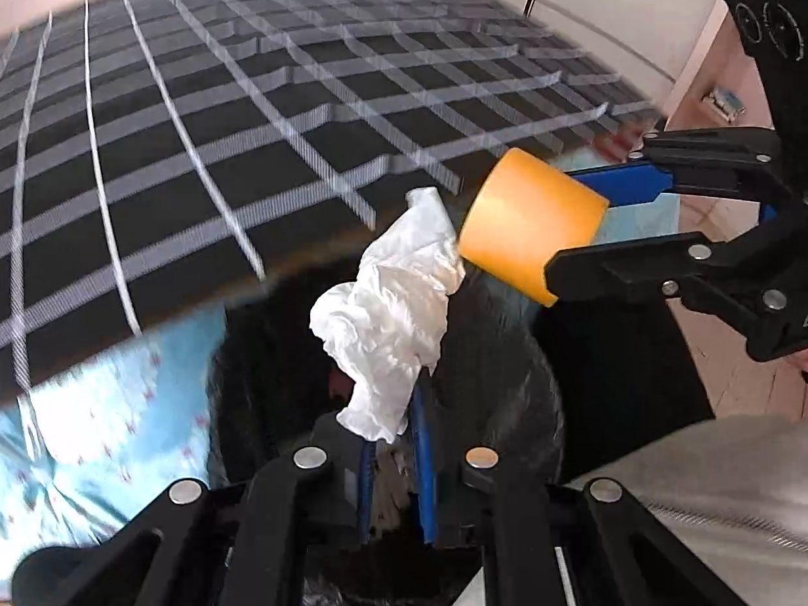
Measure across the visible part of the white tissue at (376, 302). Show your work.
Physical size ≈ 3.5 cm
Edge pixels: (340, 284), (442, 334)
Size in pixels = √((442 - 340)² + (334 - 284)²) = 114 px
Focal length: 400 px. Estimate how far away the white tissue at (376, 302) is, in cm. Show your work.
Distance from the camera = focal length × physical size / size in pixels = 400 × 3.5 / 114 = 12.3 cm
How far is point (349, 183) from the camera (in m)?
0.171
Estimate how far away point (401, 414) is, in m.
0.098
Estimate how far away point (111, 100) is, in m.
0.184
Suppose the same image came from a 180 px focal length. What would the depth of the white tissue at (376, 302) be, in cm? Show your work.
Distance from the camera = focal length × physical size / size in pixels = 180 × 3.5 / 114 = 5.5 cm
